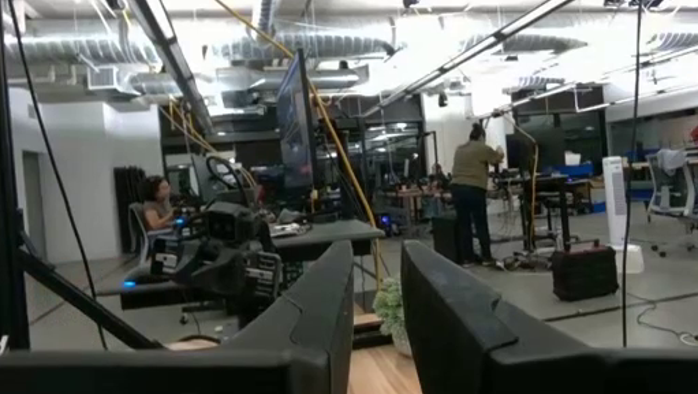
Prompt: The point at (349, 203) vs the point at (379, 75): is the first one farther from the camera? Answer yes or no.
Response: No

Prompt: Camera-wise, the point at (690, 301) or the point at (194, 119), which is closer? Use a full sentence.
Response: Of the point at (690, 301) and the point at (194, 119), nearest the camera position is the point at (690, 301).

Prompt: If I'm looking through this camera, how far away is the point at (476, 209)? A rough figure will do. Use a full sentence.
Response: The point at (476, 209) has a depth from the camera of 407 cm.

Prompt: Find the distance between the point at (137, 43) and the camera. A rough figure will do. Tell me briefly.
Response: The point at (137, 43) sits 387 cm from the camera.

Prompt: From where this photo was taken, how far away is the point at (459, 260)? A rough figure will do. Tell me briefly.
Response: The point at (459, 260) is at a depth of 419 cm.

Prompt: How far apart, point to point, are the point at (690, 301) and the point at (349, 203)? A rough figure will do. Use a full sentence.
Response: The 3D distance between the point at (690, 301) and the point at (349, 203) comes to 263 cm.

